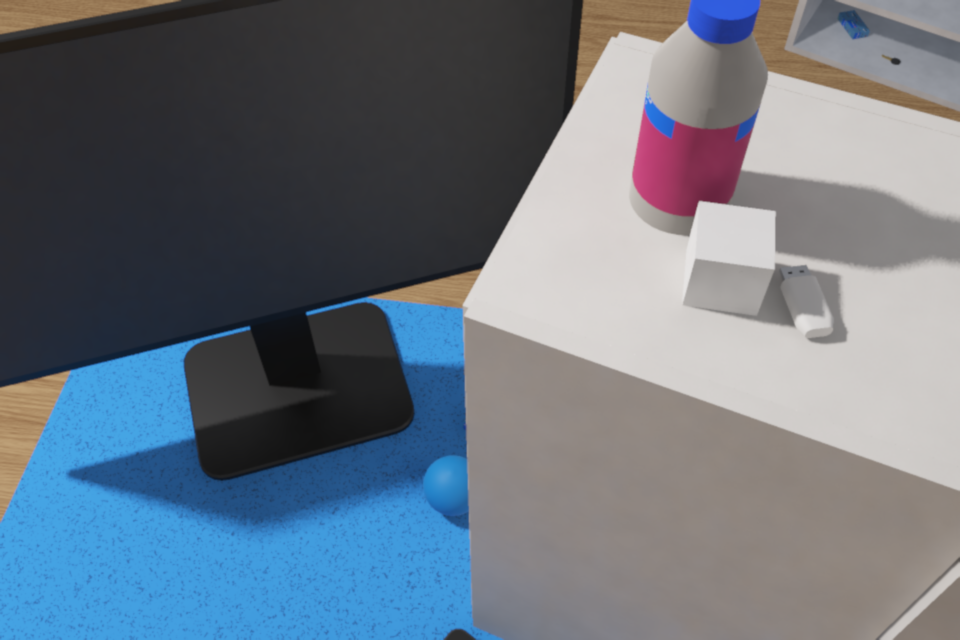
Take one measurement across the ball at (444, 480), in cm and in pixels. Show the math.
Real size ≈ 5.2 cm
Opposite edges: (444, 457), (446, 514)
Size in the image = √((446 - 444)² + (514 - 457)²) = 57 px
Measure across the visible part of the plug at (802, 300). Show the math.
Real size ≈ 1.9 cm
Opposite edges: (788, 307), (822, 293)
Size in the image = √((822 - 788)² + (307 - 293)²) = 37 px
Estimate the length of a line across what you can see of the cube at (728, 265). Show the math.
Real size ≈ 5.2 cm
Opposite edges: (723, 310), (737, 206)
Size in the image = √((737 - 723)² + (310 - 206)²) = 105 px
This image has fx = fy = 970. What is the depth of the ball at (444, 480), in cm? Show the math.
Depth = focal length · real size / size in the image = 970 · 5.2 / 57 = 88.5 cm
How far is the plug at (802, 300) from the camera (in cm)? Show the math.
Depth = focal length · real size / size in the image = 970 · 1.9 / 37 = 49.8 cm
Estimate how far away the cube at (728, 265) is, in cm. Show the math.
Depth = focal length · real size / size in the image = 970 · 5.2 / 105 = 48.0 cm
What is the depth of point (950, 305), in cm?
49.4
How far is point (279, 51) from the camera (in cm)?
68.2
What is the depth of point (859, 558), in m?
0.51
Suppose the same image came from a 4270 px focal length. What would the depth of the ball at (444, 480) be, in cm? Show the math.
Depth = focal length · real size / size in the image = 4270 · 5.2 / 57 = 389.5 cm
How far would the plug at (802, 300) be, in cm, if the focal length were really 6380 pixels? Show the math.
Depth = focal length · real size / size in the image = 6380 · 1.9 / 37 = 327.6 cm
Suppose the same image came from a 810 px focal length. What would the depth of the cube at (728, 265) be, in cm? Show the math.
Depth = focal length · real size / size in the image = 810 · 5.2 / 105 = 40.1 cm
